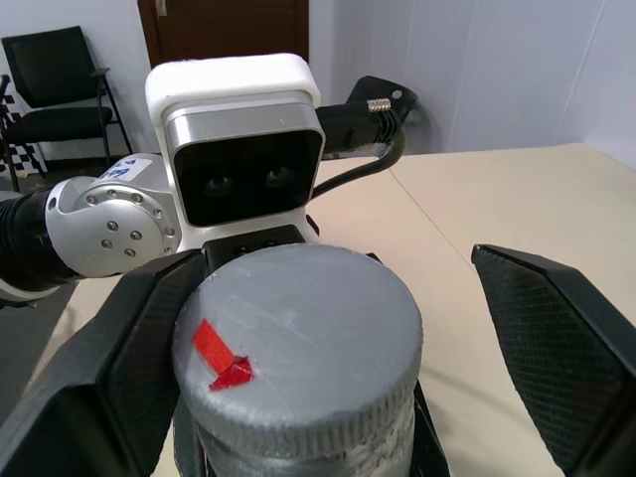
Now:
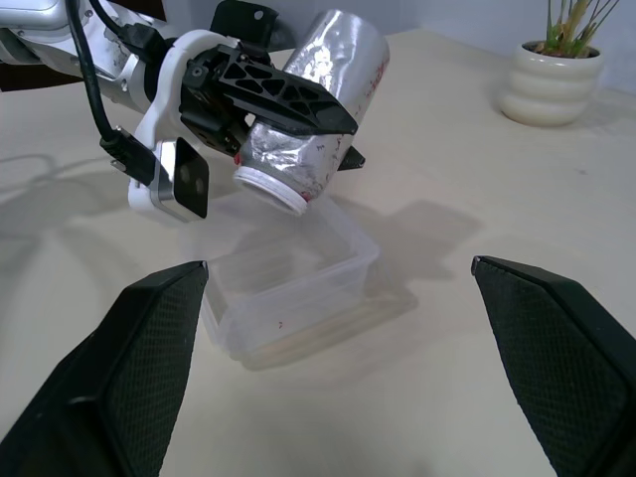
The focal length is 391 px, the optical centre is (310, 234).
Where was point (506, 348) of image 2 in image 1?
on the gripper
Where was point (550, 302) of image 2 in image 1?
on the gripper
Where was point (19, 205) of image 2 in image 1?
hidden
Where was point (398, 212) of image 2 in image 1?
hidden
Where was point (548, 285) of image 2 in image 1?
on the gripper
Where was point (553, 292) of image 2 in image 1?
on the gripper
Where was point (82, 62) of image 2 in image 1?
moved
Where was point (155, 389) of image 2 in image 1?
on the gripper
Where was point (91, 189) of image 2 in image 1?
hidden
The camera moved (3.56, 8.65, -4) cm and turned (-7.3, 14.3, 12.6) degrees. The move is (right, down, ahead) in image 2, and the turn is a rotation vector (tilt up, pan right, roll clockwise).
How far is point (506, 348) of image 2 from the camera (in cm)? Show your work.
Match in image 1: it moves with the camera, so can't triangulate
Depth by eye ≈ 8.7 cm
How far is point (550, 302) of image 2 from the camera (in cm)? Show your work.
Match in image 1: it moves with the camera, so can't triangulate
Depth by eye ≈ 7.1 cm
